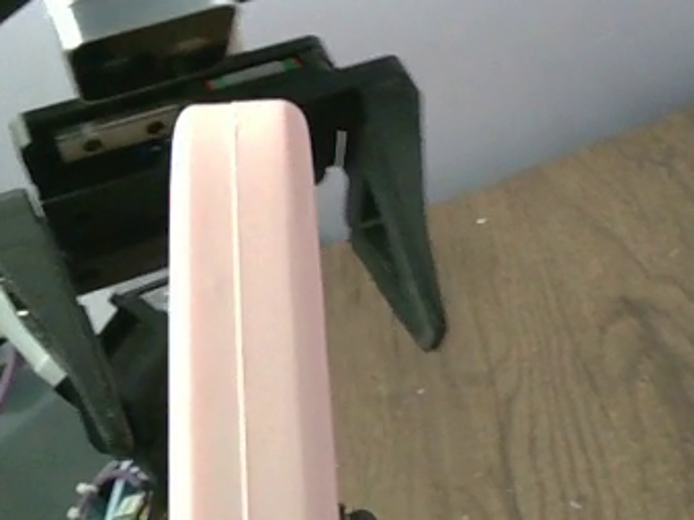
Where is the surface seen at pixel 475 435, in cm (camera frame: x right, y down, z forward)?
(8.1, 11.2, 51.7)

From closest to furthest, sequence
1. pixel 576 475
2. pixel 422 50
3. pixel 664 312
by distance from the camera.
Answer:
1. pixel 576 475
2. pixel 664 312
3. pixel 422 50

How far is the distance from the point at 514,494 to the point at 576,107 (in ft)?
1.387

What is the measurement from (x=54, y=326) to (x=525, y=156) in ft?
2.127

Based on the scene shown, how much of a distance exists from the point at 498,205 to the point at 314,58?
0.477 metres

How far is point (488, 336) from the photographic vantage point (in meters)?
0.583

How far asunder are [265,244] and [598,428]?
45.5 centimetres

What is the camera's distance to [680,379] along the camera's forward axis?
0.485 metres

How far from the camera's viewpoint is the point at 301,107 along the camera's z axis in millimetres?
238

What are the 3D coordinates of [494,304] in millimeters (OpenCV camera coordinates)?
(109, 33, 607)

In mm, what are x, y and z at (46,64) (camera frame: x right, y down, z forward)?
(-285, -186, 737)

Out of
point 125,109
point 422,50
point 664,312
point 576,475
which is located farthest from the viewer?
point 422,50

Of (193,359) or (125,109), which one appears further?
(125,109)

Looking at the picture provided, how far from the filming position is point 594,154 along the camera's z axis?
70.1 cm

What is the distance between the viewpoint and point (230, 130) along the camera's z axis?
6.9 cm

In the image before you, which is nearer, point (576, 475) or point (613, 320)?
point (576, 475)

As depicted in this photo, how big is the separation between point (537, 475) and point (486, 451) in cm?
3.9

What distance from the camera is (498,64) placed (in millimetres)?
743

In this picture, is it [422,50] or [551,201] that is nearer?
[551,201]

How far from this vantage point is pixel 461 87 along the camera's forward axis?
2.477 ft

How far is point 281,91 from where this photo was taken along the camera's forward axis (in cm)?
23.9

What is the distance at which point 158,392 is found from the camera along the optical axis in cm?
50.4
